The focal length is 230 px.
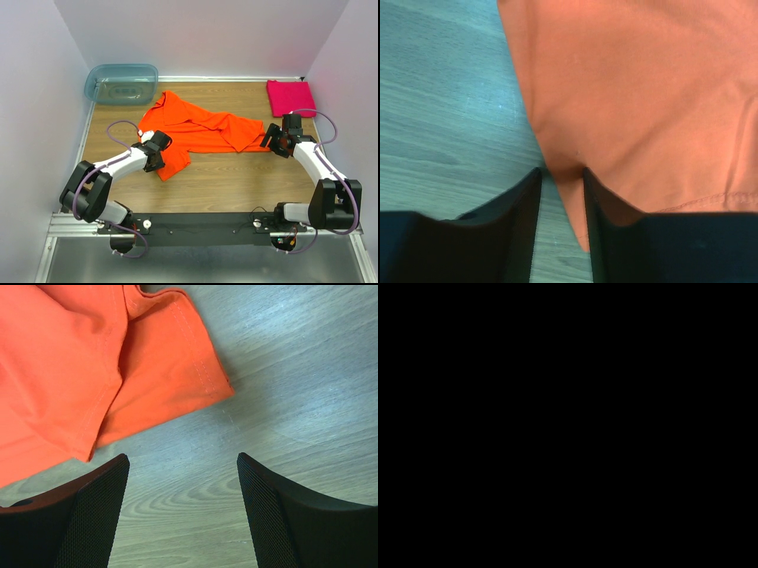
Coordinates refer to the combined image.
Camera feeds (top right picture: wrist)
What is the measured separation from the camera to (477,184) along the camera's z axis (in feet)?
0.514

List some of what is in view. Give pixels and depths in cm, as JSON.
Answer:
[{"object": "orange cloth", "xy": [646, 100], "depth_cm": 13.6}]

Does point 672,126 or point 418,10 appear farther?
point 672,126

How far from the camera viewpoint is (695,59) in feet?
0.415

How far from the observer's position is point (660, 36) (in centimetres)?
12.1

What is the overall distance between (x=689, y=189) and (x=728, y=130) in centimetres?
4.7

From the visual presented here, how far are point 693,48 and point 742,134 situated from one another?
0.218 ft

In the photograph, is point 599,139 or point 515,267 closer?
point 515,267

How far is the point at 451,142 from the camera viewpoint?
143 millimetres

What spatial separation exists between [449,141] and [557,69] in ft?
0.264

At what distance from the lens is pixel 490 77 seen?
5.03 inches

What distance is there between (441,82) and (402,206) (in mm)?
99

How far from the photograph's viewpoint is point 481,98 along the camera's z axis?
0.434 ft

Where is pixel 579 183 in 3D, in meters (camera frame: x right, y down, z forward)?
(0.006, 0.027, 0.158)

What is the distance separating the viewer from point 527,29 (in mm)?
118

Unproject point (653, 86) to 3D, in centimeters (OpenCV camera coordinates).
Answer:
(4.7, -3.4, 13.2)

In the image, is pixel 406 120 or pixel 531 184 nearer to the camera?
pixel 531 184

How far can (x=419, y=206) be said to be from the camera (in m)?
0.163
